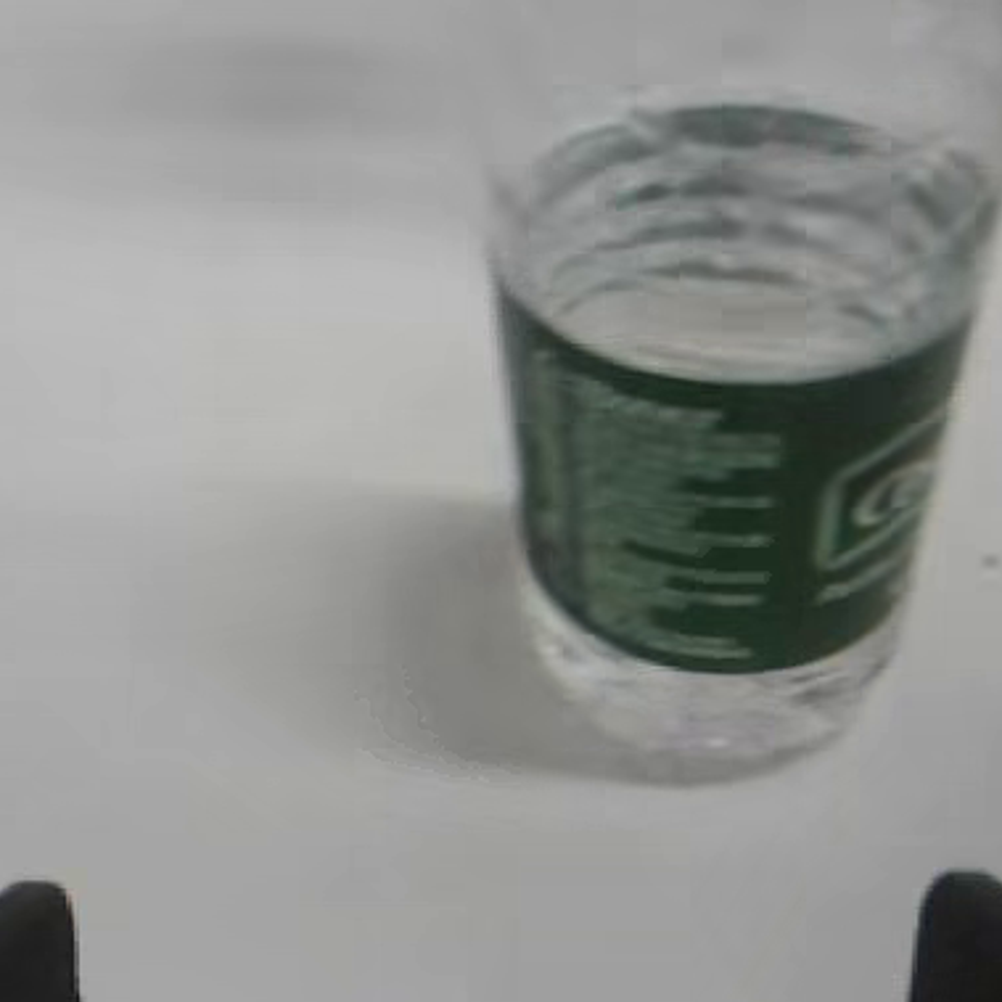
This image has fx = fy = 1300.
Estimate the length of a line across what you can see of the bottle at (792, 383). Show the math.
Real span ≈ 5.4 cm
Opposite edges: (508, 383), (955, 383)
Apparent span = 955 - 508 = 447 px
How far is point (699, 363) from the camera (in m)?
0.144
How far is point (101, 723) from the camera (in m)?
0.222
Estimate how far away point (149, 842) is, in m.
0.206
